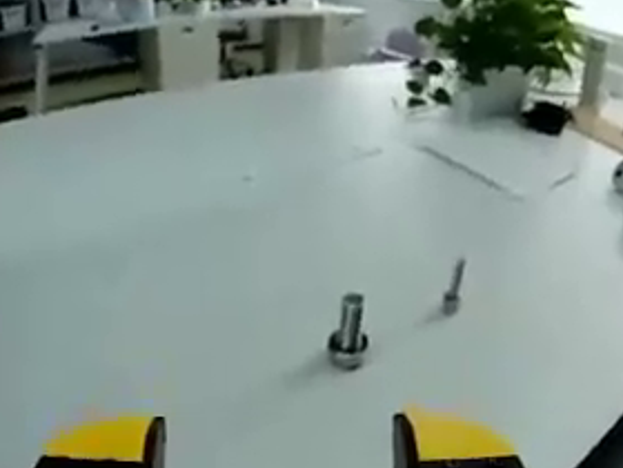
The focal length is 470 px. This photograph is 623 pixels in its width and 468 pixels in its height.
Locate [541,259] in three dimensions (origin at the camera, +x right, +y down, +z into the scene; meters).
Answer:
(0.291, 0.035, 0.544)

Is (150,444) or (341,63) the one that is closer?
(150,444)

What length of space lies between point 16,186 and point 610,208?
1001mm

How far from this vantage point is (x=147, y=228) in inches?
22.99

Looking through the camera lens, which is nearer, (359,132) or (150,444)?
(150,444)

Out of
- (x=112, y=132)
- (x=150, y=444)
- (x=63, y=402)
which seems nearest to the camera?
(x=150, y=444)

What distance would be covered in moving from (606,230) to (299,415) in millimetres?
539

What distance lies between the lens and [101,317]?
17.19 inches

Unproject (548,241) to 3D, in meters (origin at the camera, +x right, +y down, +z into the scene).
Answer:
(0.320, 0.014, 0.579)

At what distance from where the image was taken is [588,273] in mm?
521

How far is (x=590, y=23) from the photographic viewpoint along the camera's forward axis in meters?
2.244

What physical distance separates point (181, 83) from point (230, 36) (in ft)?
5.869

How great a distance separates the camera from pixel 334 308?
0.466 m

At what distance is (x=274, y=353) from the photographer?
41.3 cm

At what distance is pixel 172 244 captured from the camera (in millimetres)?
555

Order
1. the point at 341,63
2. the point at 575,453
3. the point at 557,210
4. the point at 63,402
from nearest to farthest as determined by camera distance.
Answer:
the point at 575,453, the point at 63,402, the point at 557,210, the point at 341,63

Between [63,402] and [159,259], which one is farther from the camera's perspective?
[159,259]

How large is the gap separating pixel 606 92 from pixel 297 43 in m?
2.847

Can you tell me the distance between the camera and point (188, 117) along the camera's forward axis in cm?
97.8

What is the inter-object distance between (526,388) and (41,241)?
585 millimetres

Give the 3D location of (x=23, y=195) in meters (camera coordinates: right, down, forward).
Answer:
(-0.463, -0.059, 0.657)

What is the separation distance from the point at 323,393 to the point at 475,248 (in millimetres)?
292

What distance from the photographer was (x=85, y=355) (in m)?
0.392
